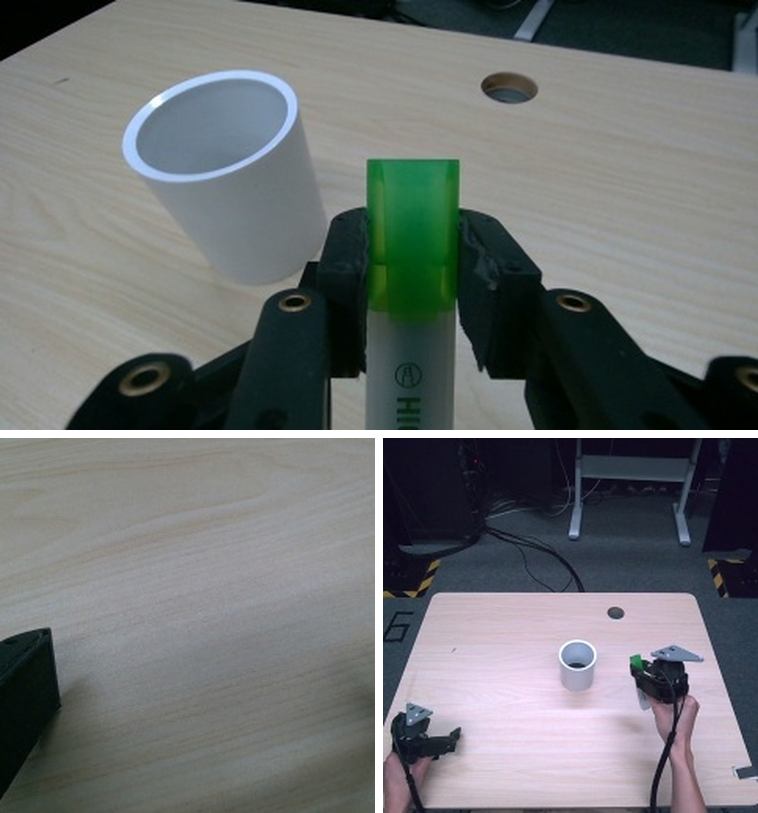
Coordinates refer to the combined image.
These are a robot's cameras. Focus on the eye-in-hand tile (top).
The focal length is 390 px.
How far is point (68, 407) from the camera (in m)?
0.203
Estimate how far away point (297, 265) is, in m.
0.242
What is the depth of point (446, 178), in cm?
9.2
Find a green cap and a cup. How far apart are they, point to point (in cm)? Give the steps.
Green cap: pixel (414, 235), depth: about 9.2 cm
Cup: pixel (228, 170), depth: about 16.9 cm
Gap across the image: about 7.8 cm
Depth gap = 16.9 - 9.2 = 7.7 cm
Distance = sqrt(gap across the image^2 + depth gap^2) = sqrt(7.8^2 + 7.7^2) = 11.0 cm
